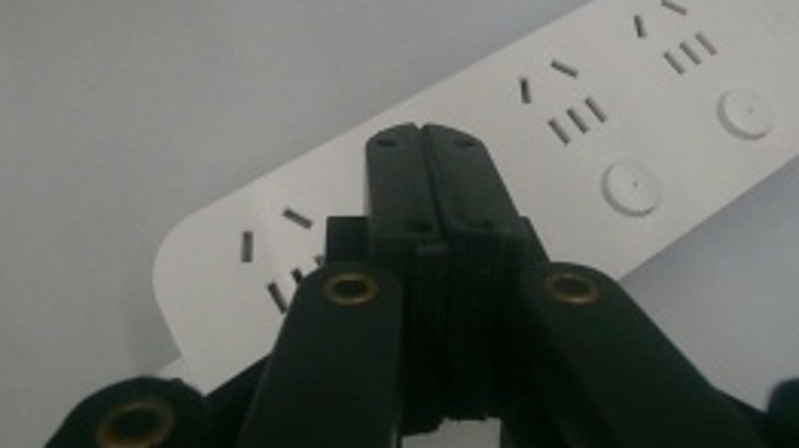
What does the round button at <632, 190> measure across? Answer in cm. 1.4
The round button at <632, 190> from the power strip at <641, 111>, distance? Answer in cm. 2.4
